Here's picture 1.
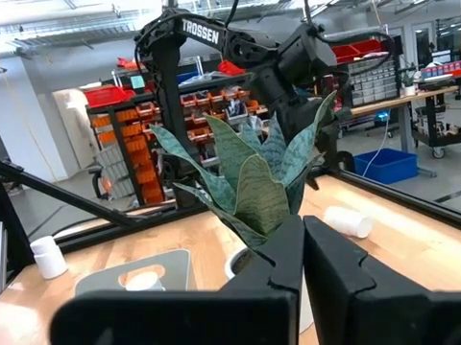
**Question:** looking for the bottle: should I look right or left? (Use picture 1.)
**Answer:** Left.

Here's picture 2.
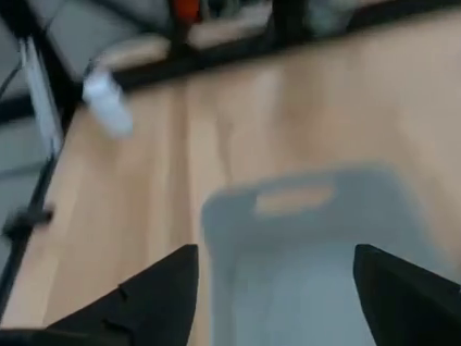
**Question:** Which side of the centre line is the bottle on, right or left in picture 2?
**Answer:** Left.

